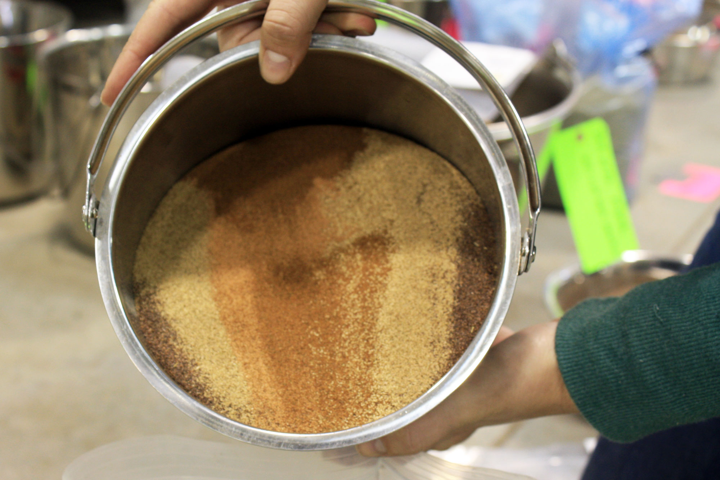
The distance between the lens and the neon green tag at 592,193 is 0.702 m.
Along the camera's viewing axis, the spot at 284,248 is 0.472 m out.
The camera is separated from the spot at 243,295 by 0.456 m.
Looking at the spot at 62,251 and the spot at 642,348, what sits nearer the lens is the spot at 642,348.
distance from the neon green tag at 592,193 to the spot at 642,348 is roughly 0.265 m
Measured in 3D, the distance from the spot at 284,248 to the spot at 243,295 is 0.037 m.
